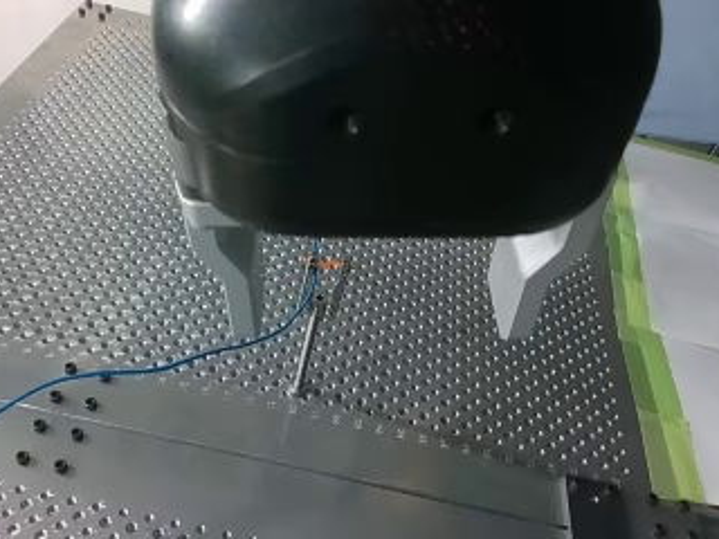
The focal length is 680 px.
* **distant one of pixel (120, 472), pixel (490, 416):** pixel (490, 416)
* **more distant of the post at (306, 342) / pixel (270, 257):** pixel (270, 257)
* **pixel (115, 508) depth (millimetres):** 507
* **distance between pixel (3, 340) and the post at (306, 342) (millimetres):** 271
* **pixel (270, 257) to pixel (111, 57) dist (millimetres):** 445
